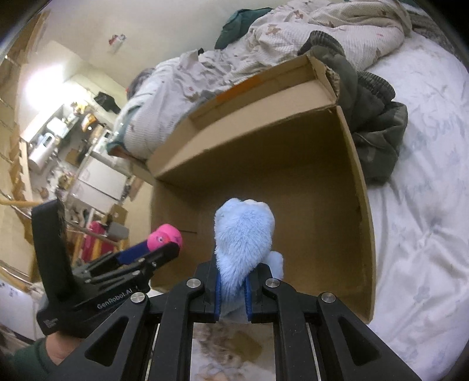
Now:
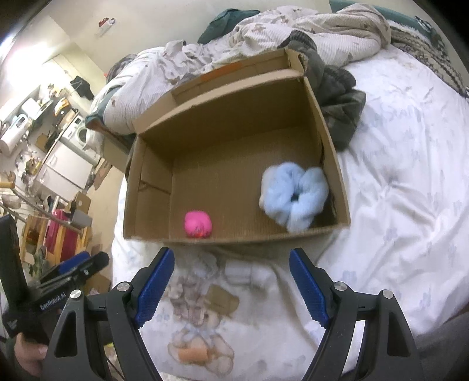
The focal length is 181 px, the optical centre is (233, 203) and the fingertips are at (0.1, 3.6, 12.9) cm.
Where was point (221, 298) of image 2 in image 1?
[245, 345]
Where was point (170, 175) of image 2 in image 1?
[195, 214]
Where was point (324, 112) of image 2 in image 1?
[362, 141]
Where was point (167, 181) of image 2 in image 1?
[193, 220]
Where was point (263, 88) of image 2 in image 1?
[290, 122]
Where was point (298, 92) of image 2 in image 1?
[331, 123]
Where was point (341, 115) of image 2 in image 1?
[383, 145]
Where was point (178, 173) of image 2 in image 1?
[205, 212]
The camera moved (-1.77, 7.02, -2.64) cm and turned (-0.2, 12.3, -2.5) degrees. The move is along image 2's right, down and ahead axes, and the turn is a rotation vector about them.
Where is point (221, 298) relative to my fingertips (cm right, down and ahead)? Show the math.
Same point in image 1: (245, 345)
Lens distortion: too large to triangulate
Depth ≈ 22.7 cm
Right of the camera ≈ -1.6 cm
Down from the camera ≈ 13.3 cm
From the fingertips = (right, down, depth) − fingertips = (-1.6, 13.3, 22.7) − (0.1, 3.6, 12.9) = (-1.7, 9.7, 9.8) cm
Is that point where the fingertips would close? no
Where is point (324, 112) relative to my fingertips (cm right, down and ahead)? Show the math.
Same point in image 1: (362, 141)
Lens distortion: too large to triangulate
Depth ≈ 23.1 cm
Right of the camera ≈ 14.3 cm
Down from the camera ≈ -14.3 cm
From the fingertips = (right, down, depth) − fingertips = (14.3, -14.3, 23.1) − (0.1, 3.6, 12.9) = (14.2, -17.9, 10.2) cm
Is that point where the fingertips would close? no
